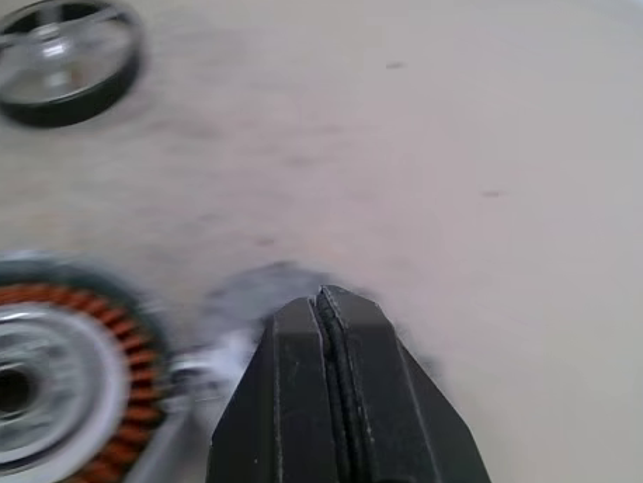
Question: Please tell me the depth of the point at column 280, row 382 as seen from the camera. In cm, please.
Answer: 6.6 cm, roughly.

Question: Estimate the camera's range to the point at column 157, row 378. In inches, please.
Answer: Looks like 5.5 in.

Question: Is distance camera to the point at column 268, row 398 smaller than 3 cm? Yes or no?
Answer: No.

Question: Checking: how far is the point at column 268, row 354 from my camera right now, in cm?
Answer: Approximately 7.3 cm.

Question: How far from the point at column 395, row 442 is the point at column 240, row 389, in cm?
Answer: Best guess: 2.1 cm.

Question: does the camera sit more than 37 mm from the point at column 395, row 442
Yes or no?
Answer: Yes.

